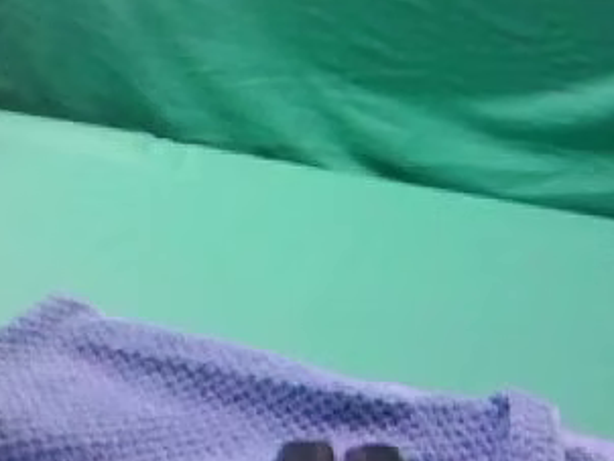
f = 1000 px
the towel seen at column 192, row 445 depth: 0.564 meters
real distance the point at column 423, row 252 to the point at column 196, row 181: 0.243 meters
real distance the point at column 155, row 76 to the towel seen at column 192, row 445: 0.515 meters
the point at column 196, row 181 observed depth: 0.909 meters
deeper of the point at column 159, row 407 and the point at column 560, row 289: the point at column 560, row 289
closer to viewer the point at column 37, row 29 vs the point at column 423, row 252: the point at column 423, row 252
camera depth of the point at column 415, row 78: 0.869 meters
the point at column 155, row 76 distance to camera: 0.992 meters
